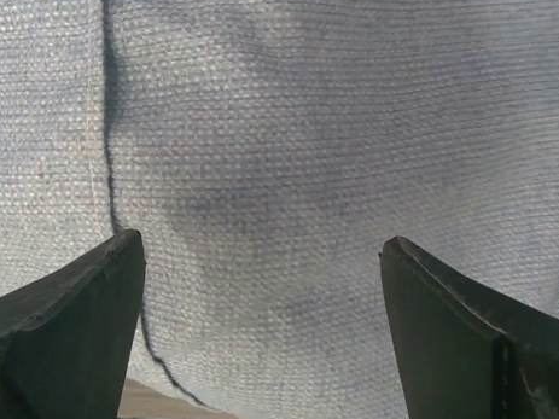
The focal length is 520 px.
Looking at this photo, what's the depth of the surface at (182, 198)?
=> 16.3 cm from the camera.
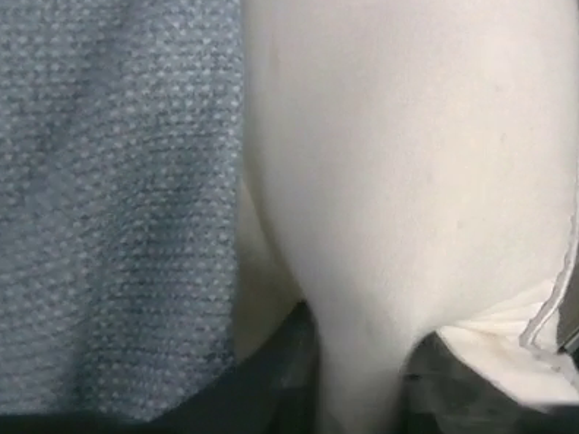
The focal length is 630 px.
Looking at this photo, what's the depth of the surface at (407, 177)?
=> 13.5 cm from the camera.
